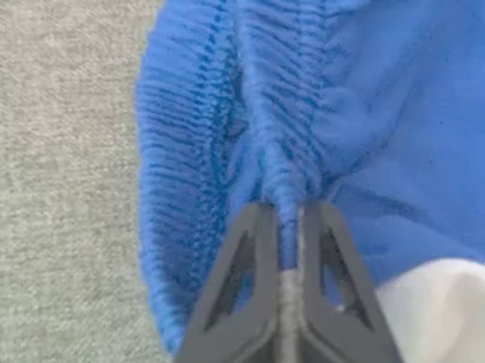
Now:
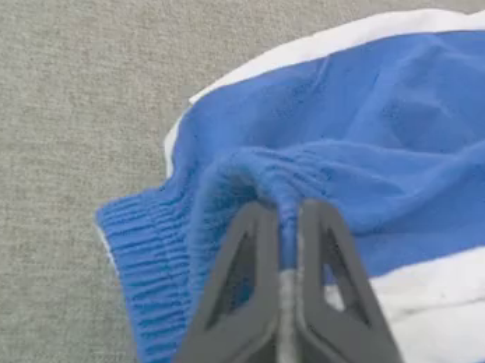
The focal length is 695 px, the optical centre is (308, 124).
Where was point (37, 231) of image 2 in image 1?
out of view
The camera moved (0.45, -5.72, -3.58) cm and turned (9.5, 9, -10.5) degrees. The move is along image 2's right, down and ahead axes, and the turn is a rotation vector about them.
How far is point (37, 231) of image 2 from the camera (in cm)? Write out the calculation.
In image 1: out of view, so can't triangulate
Estimated depth ≈ 19.1 cm
